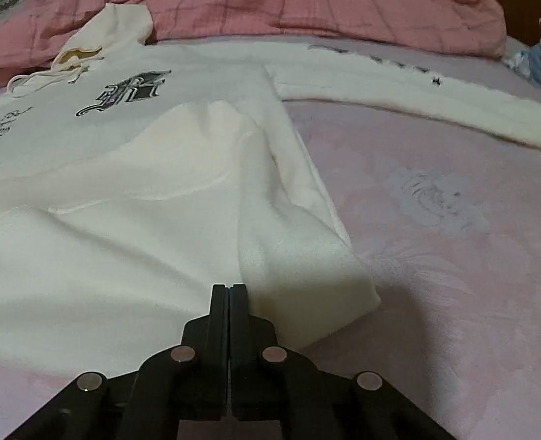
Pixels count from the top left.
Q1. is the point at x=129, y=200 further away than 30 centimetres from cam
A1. No.

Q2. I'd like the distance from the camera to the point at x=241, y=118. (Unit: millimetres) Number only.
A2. 193

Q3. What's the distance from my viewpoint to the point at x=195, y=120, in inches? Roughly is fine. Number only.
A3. 7

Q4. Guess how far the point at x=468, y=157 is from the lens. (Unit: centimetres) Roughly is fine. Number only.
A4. 22

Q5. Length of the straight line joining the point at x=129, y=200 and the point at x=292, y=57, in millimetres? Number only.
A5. 275

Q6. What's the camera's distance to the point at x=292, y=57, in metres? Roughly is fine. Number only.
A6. 0.33

